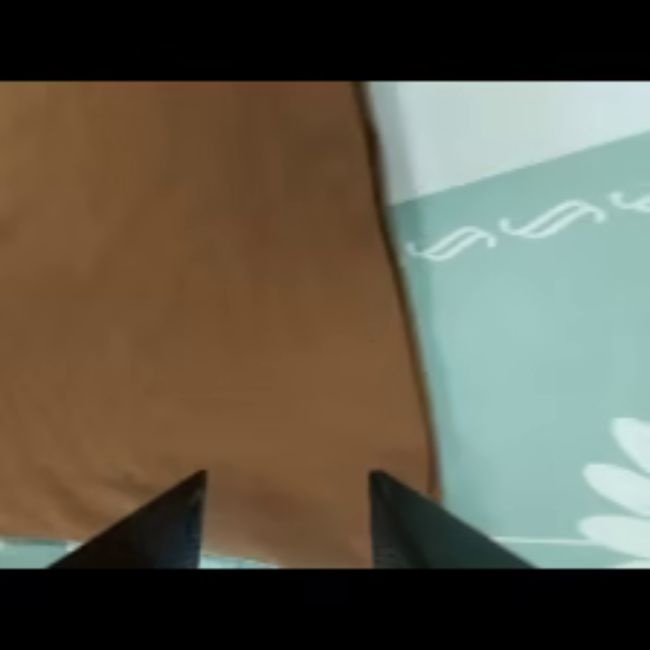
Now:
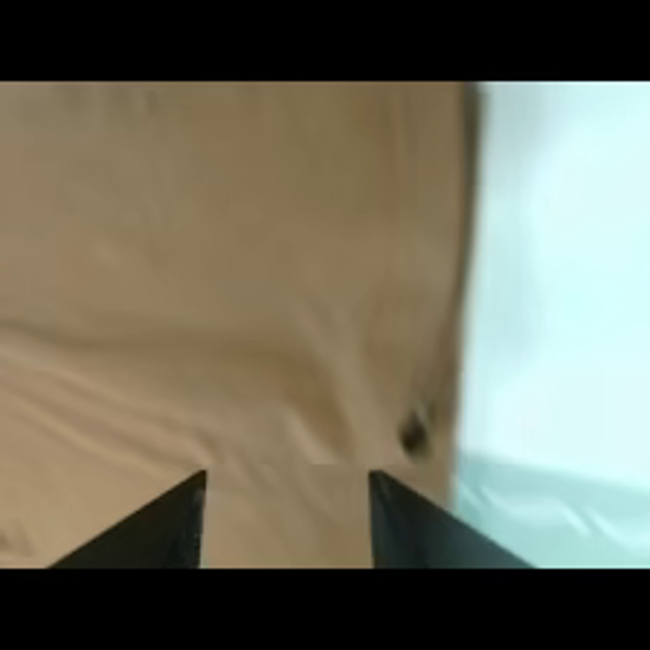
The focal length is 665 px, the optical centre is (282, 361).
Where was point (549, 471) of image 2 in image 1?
[461, 184]
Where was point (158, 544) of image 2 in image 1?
on the gripper
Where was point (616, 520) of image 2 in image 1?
[528, 211]
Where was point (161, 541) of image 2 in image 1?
on the gripper
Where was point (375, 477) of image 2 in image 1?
on the gripper
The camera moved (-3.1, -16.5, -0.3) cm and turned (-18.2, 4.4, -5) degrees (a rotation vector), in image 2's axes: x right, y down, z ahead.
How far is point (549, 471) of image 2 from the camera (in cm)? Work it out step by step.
In image 1: (461, 184)
Lens distortion: small
Corrected for the turn = (461, 184) rotated by (18.2, -4.4, 5) degrees = (455, -48)
Shift in y = -48 - 471 = -519 px
Pixels from centre = -48 - 361 = -409 px
Depth = (focal length * move down - pixels from centre * move ahead) / shift = (665 * (-16.5) - (-409) * (-0.3)) / (-519) = (-10972.5 - 122.7) / (-519) = -11095.2 / (-519) = 21.4 cm
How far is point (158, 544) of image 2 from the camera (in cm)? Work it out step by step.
In image 1: it moves with the camera, so can't triangulate
Depth ~ 14.1 cm
